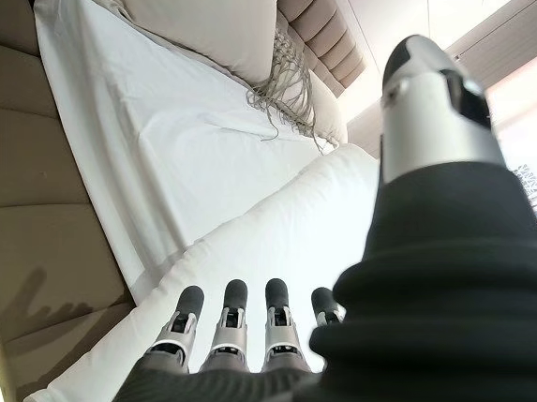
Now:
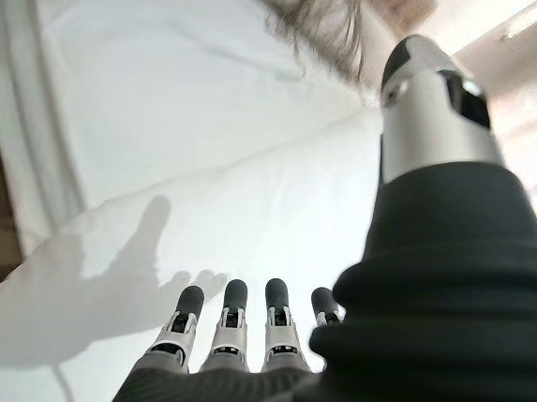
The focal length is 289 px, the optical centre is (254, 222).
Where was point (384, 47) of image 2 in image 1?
[329, 102]
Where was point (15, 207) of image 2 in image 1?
[115, 250]
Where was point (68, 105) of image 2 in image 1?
[161, 182]
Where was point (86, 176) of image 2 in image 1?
[181, 224]
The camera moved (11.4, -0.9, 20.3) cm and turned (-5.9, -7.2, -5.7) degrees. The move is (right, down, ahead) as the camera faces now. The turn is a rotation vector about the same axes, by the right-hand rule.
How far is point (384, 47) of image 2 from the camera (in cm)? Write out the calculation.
Match in image 1: (329, 102)
Lens distortion: small
With the camera's turn undone = (329, 102) rotated by (5.9, 7.2, 5.7) degrees = (389, 70)
Shift in y = 70 − 47 = 23 px
Pixels from centre = 70 − 222 = -152 px
Depth = (focal length × move down − pixels from centre × move ahead) / shift = (289 × (-0.9) − (-152) × 20.3) / 23 = (-260.1 − (-3085.6)) / 23 = 2825.5 / 23 = 122.8 cm
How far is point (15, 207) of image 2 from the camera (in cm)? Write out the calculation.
Match in image 1: (115, 250)
Lens distortion: small
With the camera's turn undone = (115, 250) rotated by (5.9, 7.2, 5.7) degrees = (157, 208)
Shift in x = 157 − 15 = 142 px
Pixels from centre = 157 − 254 = -97 px
Depth = (focal length × move right − pixels from centre × move ahead) / shift = (289 × 11.4 − (-97) × 20.3) / 142 = (3294.6 − (-1969.1)) / 142 = 5263.7 / 142 = 37.1 cm
